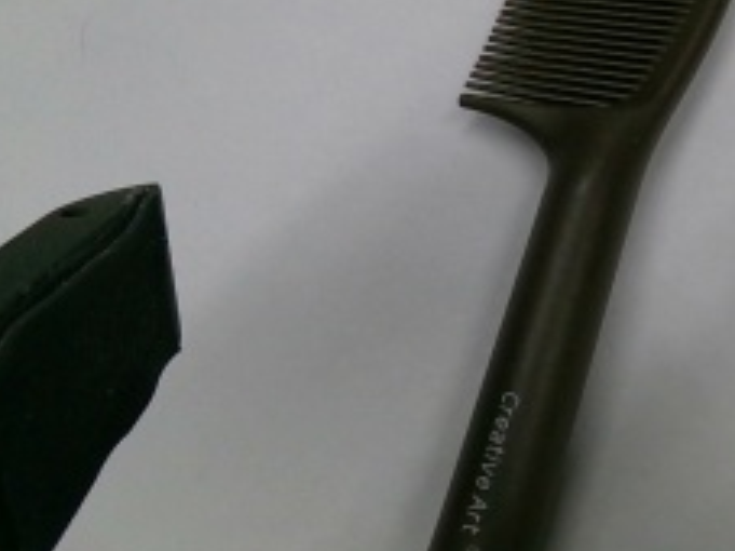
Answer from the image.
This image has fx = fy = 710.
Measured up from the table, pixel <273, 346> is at 0 centimeters.
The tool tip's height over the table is 4 centimeters.
